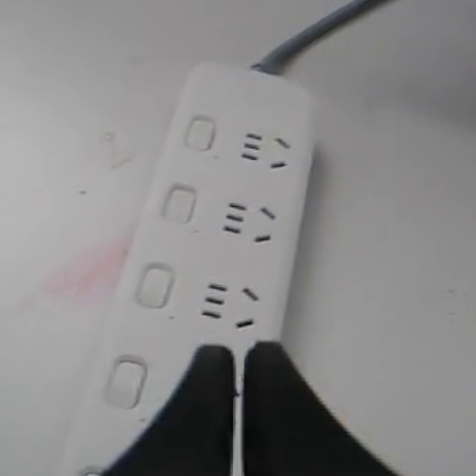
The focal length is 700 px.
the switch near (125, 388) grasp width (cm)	1.2
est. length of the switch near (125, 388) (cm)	1.8
